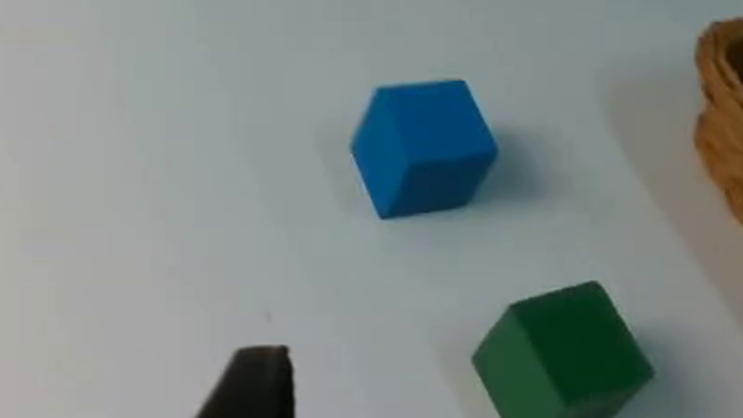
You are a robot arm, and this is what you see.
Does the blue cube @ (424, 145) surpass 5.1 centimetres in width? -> yes
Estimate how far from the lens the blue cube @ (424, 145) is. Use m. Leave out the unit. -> 0.541
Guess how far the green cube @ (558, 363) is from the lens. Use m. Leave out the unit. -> 0.473
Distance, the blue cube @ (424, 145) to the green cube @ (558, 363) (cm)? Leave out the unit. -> 12.3
